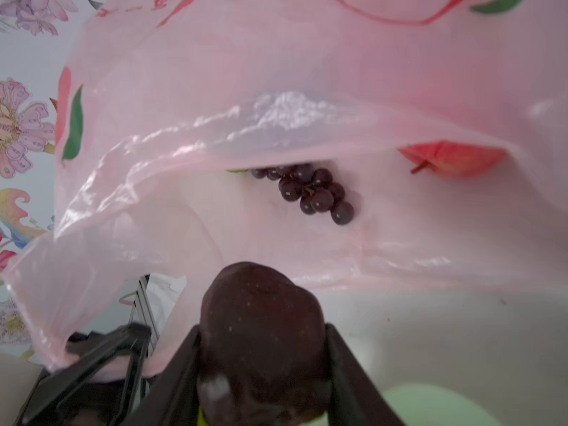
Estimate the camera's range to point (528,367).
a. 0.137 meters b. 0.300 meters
a. 0.137 meters
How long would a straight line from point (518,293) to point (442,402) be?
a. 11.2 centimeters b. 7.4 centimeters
b. 7.4 centimeters
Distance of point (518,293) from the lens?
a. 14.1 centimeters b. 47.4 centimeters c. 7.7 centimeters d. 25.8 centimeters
a. 14.1 centimeters
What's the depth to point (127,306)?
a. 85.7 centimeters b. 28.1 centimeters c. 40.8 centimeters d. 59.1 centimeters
d. 59.1 centimeters
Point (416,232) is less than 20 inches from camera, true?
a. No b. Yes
b. Yes
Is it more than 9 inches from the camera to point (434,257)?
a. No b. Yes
a. No
